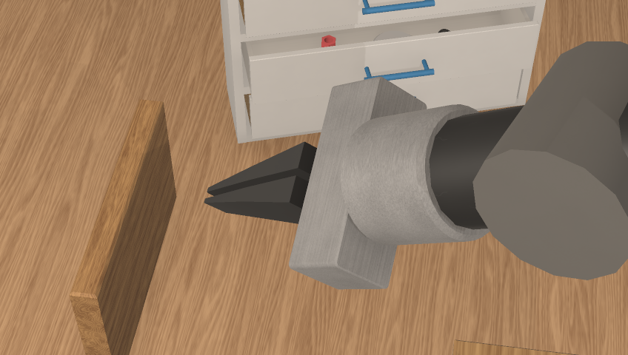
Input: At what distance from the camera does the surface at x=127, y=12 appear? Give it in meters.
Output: The camera is 2.37 m from the surface at x=127, y=12.
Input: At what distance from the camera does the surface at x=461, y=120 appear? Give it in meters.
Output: The camera is 0.54 m from the surface at x=461, y=120.
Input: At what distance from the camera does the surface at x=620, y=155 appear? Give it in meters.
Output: The camera is 0.46 m from the surface at x=620, y=155.
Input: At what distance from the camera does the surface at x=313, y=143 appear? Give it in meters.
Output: The camera is 2.12 m from the surface at x=313, y=143.
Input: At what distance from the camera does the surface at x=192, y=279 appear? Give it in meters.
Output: The camera is 1.91 m from the surface at x=192, y=279.
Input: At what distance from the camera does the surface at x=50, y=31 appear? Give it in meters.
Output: The camera is 2.33 m from the surface at x=50, y=31.
